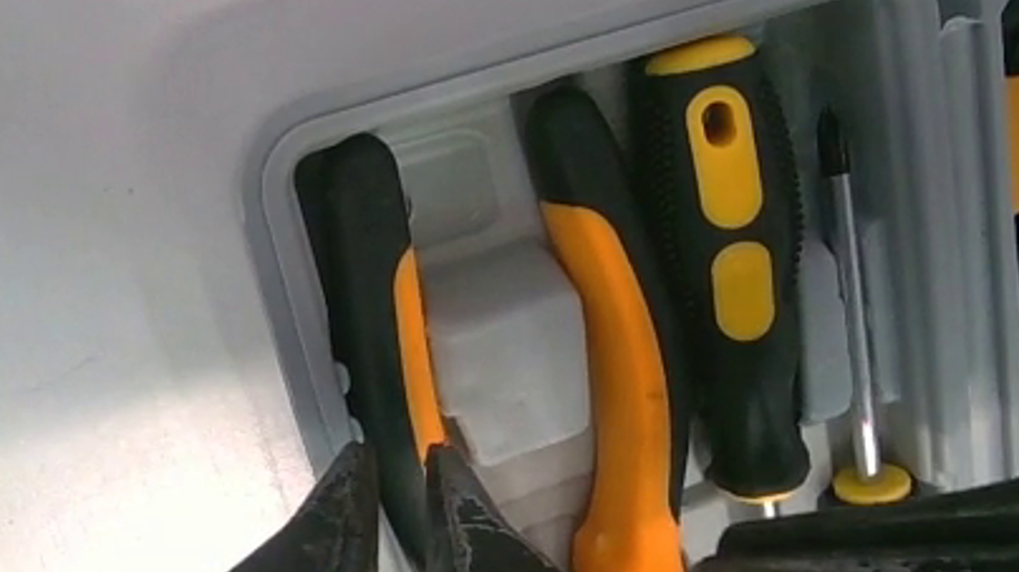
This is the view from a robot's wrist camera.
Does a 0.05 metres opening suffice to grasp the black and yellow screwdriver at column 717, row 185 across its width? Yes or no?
Yes.
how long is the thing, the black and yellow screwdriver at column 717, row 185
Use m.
0.084
